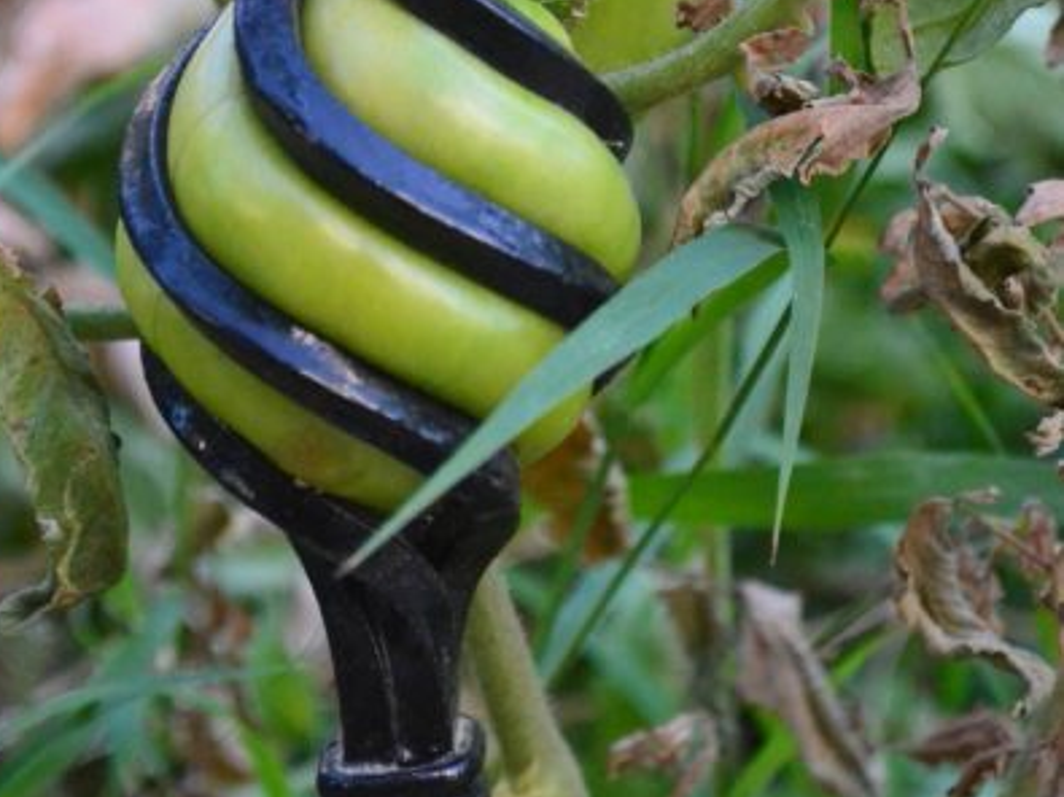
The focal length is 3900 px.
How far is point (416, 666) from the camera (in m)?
0.53
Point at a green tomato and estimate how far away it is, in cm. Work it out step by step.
Position in the image: (362, 251)
Edge pixels: (265, 451), (518, 4)
Apparent size = √((518 − 265)² + (451 − 4)²) = 514 px
Actual size ≈ 6.7 cm
Distance = focal length × actual size ÷ apparent size = 3900 × 6.7 ÷ 514 = 50.8 cm
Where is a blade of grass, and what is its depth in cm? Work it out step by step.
Position in the image: (593, 354)
Edge pixels: (351, 558), (744, 230)
Apparent size = √((744 − 351)² + (558 − 230)²) = 512 px
Actual size ≈ 6.5 cm
Distance = focal length × actual size ÷ apparent size = 3900 × 6.5 ÷ 512 = 49.5 cm
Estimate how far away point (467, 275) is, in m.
0.51
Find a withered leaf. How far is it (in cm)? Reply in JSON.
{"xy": [44, 421], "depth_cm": 56.3}
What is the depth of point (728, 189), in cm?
54.2
